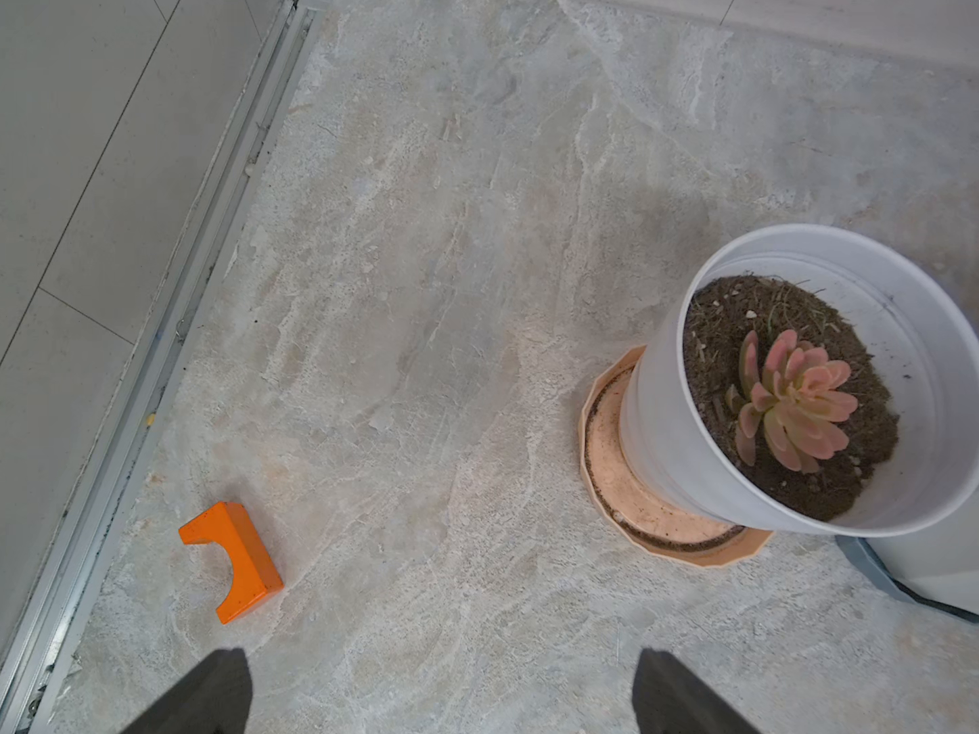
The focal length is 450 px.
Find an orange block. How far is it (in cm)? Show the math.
Position in the image: (223, 525)
Edges: (206, 510), (253, 605)
Span in the image = sqrt((253 - 206)^2 + (605 - 510)^2) = 106 px
Physical span ≈ 5.8 cm
Distance = focal length * physical span / span in the image = 450 * 5.8 / 106 = 24.6 cm
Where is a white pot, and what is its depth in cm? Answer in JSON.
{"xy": [913, 331], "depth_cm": 21.0}
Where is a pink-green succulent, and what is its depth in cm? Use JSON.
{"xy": [791, 398], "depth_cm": 20.8}
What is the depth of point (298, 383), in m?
0.318
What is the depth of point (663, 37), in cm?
38.9
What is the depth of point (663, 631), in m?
0.279
